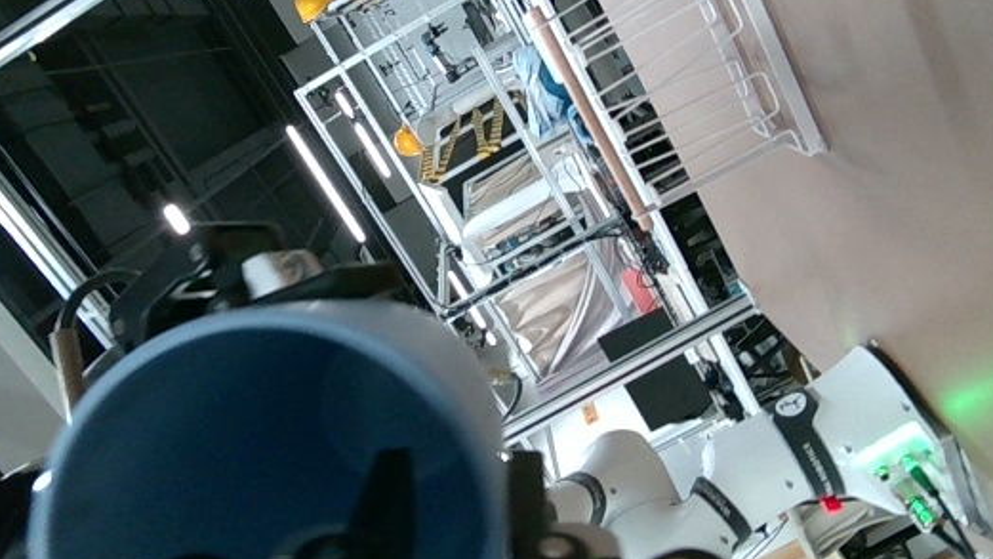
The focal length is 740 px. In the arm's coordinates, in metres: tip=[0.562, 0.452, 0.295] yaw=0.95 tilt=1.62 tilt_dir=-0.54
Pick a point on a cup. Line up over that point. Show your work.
Cup: at (254, 485)
Going straight down, the gripper lands at: (457, 489)
Gap right in the image ≈ -0.016 m
Gap up in the image ≈ -0.019 m
Image right, in the arm's axes = (cos(yaw), sin(yaw)) = (cos(0.95), sin(0.95)) = (0.582, 0.813)
Image up, in the arm's axes = (-sin(yaw), cos(yaw)) = (-0.813, 0.582)
Move = gap right · image right + gap up · image up = -0.016 · (0.582, 0.813) + (-0.019) · (-0.813, 0.582) = (0.006, -0.024) m
New position = tip + move = (0.562, 0.452) + (0.006, -0.024) = (0.568, 0.428) m
Length of the move = √(0.006² + (-0.024)²) = 0.025 m
Lined up before the move (within 0.02 m)? 0.025 ≥ 0.02, so no
